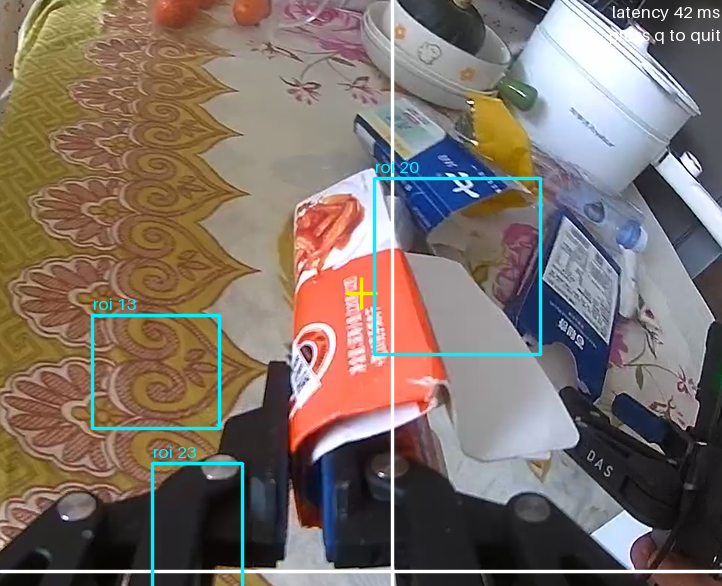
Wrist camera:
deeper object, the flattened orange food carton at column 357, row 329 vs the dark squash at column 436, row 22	the dark squash
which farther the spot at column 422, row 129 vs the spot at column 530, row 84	the spot at column 530, row 84
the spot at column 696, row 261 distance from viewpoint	0.62 m
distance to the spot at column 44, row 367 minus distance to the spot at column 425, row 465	0.09 m
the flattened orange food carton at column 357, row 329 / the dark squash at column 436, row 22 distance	0.40 m
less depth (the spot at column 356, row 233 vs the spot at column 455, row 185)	the spot at column 356, row 233
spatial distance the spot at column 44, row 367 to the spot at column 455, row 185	0.24 m
